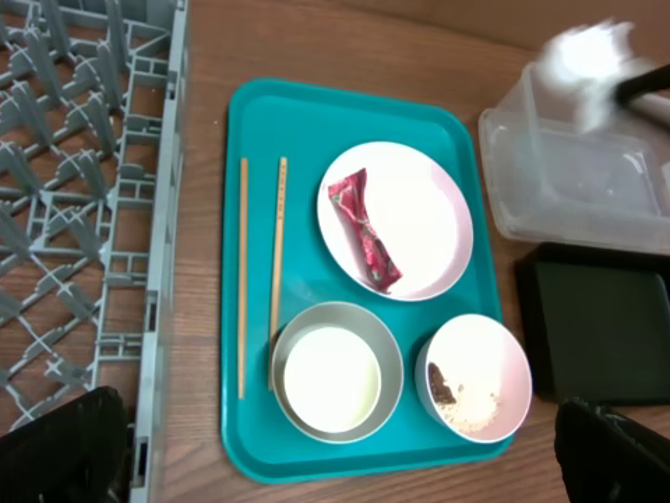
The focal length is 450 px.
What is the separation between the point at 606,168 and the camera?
65.6 centimetres

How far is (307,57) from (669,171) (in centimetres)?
54.4

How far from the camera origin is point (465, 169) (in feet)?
1.862

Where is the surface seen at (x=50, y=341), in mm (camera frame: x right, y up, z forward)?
(-225, -71, 361)

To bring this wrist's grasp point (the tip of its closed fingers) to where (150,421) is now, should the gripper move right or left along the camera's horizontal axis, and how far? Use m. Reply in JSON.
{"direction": "left", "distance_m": 0.119}

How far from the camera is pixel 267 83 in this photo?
1.662 feet

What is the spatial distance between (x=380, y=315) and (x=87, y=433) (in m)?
0.403

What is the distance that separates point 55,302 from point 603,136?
2.394ft

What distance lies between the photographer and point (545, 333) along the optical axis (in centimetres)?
48.8

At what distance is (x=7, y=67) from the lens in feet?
1.410

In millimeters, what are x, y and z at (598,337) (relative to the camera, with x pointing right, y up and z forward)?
(327, -106, 552)

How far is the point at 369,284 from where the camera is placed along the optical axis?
45.9 cm

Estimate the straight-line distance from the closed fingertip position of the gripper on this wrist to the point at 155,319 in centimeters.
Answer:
26.7

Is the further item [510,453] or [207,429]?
[510,453]

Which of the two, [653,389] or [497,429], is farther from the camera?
[653,389]

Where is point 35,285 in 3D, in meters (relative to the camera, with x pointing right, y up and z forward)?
(-0.251, -0.029, 0.383)

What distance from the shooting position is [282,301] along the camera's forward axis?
446 millimetres

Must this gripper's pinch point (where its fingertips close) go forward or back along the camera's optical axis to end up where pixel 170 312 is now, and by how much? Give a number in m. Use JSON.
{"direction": "forward", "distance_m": 0.297}

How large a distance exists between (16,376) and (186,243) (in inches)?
6.73

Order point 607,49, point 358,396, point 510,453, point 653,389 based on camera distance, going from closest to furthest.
point 607,49
point 358,396
point 510,453
point 653,389

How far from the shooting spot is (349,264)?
0.466m

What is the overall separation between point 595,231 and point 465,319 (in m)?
0.231

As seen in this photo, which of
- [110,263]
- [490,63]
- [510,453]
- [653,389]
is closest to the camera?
[110,263]

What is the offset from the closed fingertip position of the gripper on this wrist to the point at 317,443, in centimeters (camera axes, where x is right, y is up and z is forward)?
(-1.7, -14.1, 31.8)

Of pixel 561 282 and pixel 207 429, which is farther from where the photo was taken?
pixel 561 282

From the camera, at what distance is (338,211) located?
1.585ft

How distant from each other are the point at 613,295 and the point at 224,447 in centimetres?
51.1
